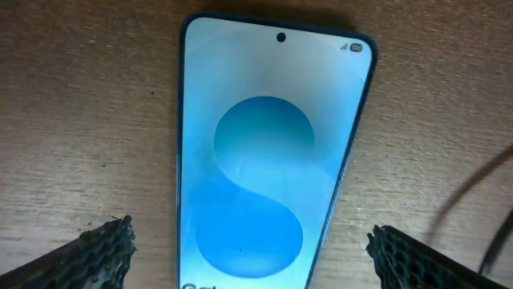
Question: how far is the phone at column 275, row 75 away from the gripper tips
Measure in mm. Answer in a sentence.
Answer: The straight-line distance between the gripper tips and the phone at column 275, row 75 is 62 mm.

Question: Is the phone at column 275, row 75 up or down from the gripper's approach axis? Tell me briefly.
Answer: It's up.

